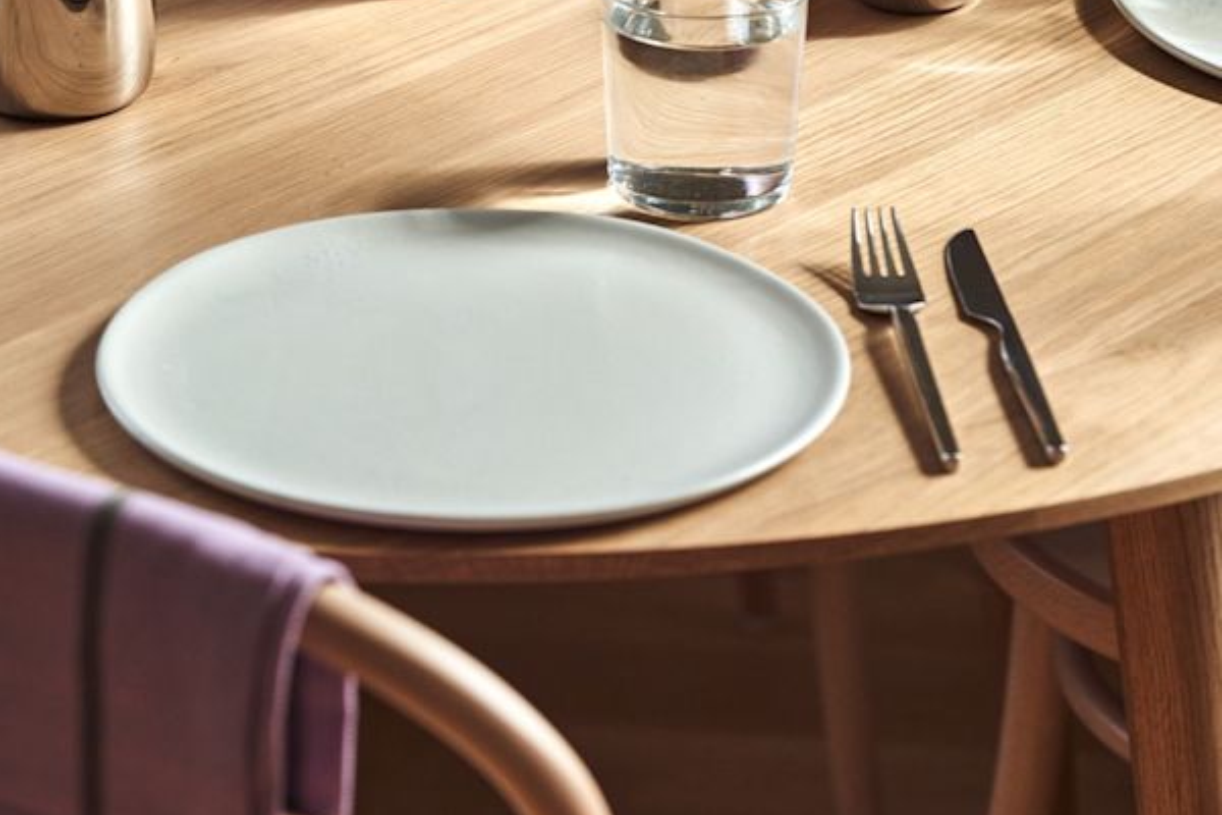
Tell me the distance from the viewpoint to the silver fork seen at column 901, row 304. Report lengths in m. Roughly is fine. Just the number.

1.6

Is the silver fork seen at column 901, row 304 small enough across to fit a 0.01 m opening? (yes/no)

no

